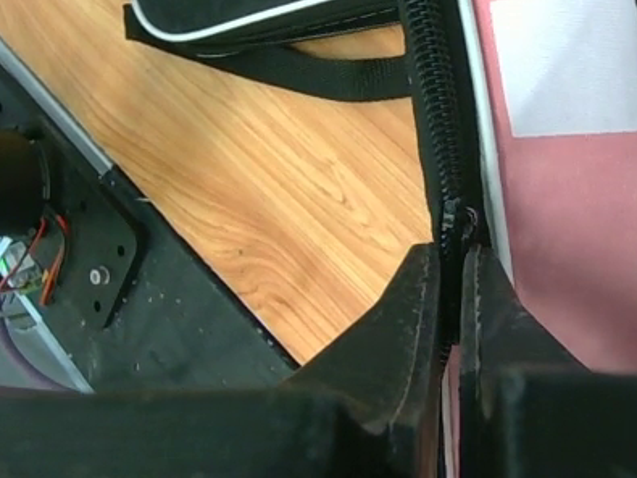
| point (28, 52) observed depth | 45.7 cm |
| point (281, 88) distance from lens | 32.6 cm |
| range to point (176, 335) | 39.0 cm |
